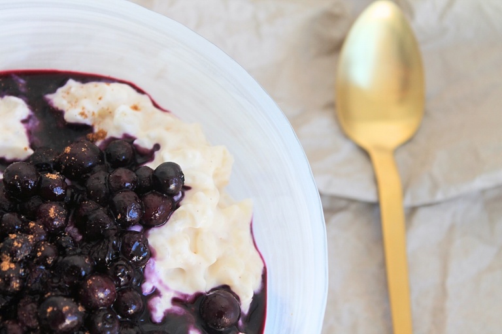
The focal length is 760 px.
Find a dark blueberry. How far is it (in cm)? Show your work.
Location: (80, 159)
Edges: (61, 169), (99, 149)
Size in pixels = sqrt((99 - 61)^2 + (169 - 149)^2) = 43 px
Physical size: about 1.4 cm
Depth = focal length * physical size / size in pixels = 760 * 1.4 / 43 = 24.7 cm
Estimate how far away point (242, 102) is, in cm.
29.5
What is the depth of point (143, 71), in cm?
29.4
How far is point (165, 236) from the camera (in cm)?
25.7
